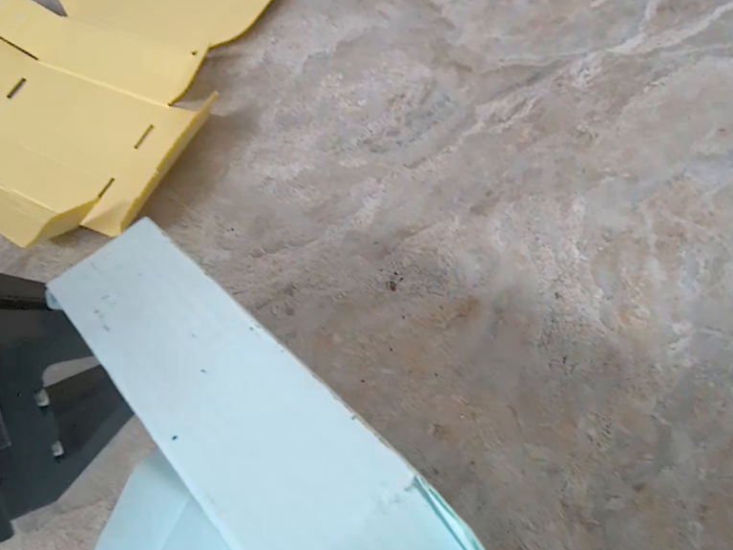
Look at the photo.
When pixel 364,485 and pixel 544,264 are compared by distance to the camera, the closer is pixel 364,485.
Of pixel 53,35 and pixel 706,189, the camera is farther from pixel 53,35.
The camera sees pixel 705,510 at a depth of 25.4 cm.
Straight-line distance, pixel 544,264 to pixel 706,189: 9.1 cm.
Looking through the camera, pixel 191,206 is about 42.9 cm away.
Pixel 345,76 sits 44.5 cm from the camera.
